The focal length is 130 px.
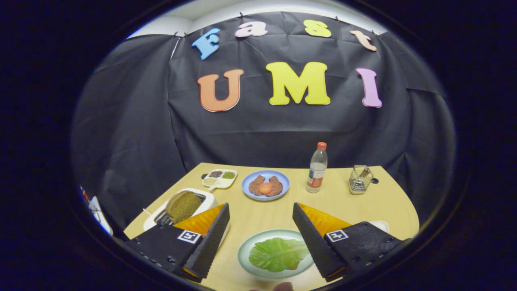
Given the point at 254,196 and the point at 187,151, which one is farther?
the point at 187,151

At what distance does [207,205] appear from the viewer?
24.3 cm

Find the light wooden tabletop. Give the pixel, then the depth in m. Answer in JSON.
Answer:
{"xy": [335, 202], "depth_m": 0.397}

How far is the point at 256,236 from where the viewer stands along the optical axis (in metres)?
0.28

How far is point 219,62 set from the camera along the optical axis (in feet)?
2.20

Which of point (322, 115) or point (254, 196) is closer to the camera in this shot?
point (254, 196)

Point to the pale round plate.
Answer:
(246, 246)

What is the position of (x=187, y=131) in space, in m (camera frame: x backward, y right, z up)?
(-0.837, -0.549, 0.137)

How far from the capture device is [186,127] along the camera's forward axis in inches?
32.50

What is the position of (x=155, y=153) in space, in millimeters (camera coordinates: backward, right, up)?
(-693, -762, -49)

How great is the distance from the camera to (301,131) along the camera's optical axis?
2.419 feet

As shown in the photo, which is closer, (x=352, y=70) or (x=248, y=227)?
(x=248, y=227)

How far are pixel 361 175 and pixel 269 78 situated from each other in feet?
2.42

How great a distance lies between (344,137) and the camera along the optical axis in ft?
2.28

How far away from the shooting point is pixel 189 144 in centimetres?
86.1

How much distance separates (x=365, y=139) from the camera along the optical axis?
0.66 metres

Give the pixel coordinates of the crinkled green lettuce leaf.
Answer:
(277,253)

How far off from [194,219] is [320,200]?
1.534 feet

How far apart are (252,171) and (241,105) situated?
0.46 meters

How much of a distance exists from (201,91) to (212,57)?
32.2 centimetres
